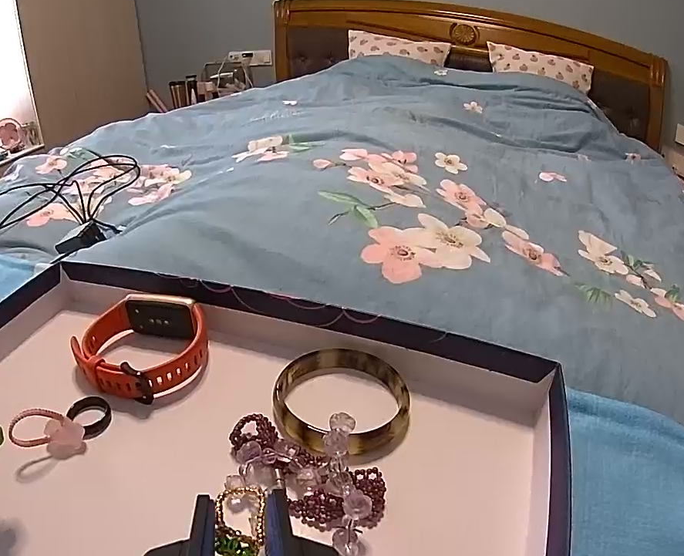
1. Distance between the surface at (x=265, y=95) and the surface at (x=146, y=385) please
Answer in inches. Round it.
59 inches
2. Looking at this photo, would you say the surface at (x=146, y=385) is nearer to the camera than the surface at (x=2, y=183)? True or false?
true
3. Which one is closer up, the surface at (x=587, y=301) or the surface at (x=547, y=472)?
the surface at (x=547, y=472)
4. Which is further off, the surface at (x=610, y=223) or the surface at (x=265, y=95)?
the surface at (x=265, y=95)
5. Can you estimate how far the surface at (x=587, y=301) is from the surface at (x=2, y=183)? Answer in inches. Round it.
43 inches
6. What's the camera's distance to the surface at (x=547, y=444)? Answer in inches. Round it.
7 inches
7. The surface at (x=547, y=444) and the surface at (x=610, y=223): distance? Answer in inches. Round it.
30 inches
